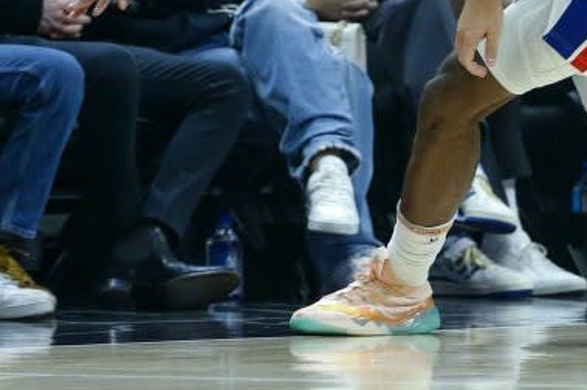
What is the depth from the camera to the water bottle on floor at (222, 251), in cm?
1204.1
